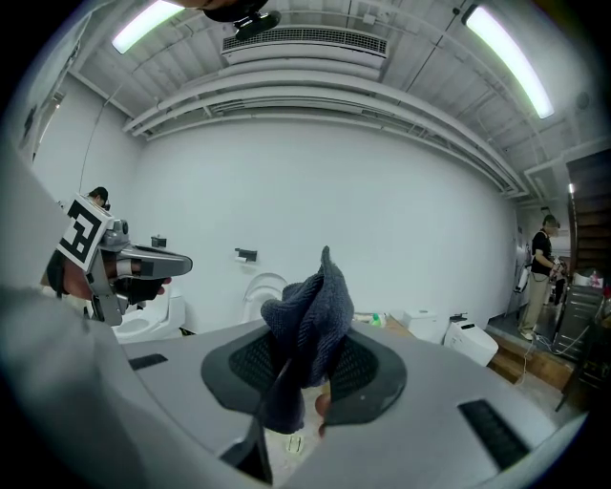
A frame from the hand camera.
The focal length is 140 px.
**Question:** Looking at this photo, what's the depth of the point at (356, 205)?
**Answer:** 1187 mm

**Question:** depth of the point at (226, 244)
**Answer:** 1197 mm

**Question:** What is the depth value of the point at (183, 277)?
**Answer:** 1204 mm

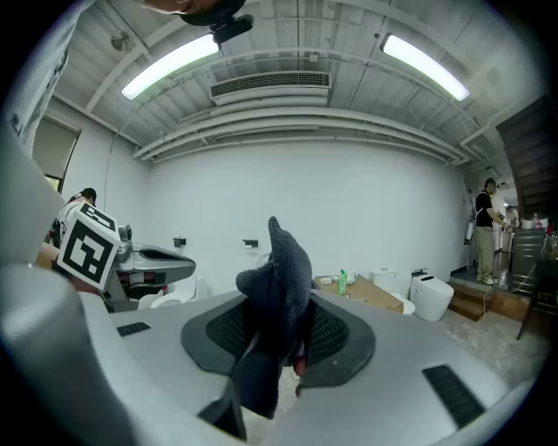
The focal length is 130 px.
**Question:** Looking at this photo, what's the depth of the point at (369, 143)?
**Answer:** 1552 mm

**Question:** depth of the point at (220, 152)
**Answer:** 1706 mm

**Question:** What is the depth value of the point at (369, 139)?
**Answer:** 1439 mm

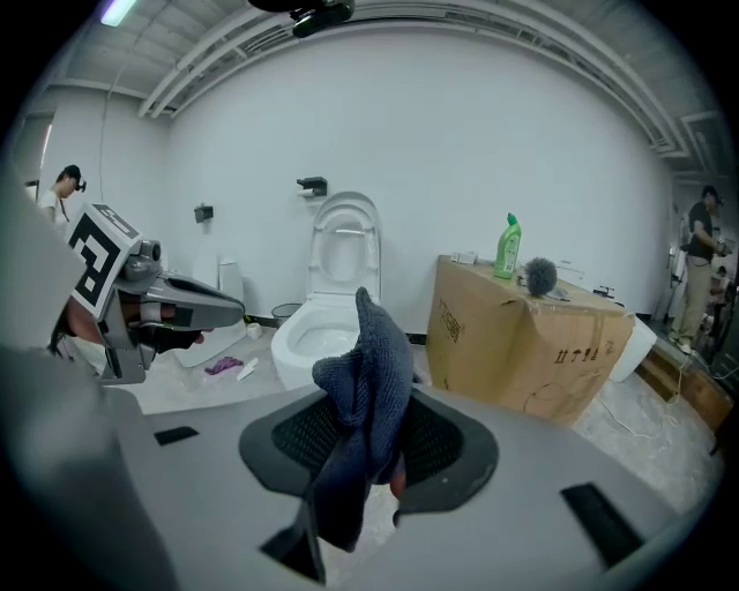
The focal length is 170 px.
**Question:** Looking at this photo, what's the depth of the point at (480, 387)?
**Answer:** 401 mm

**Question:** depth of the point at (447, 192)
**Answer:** 881 mm

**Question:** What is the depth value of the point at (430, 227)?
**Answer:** 967 mm

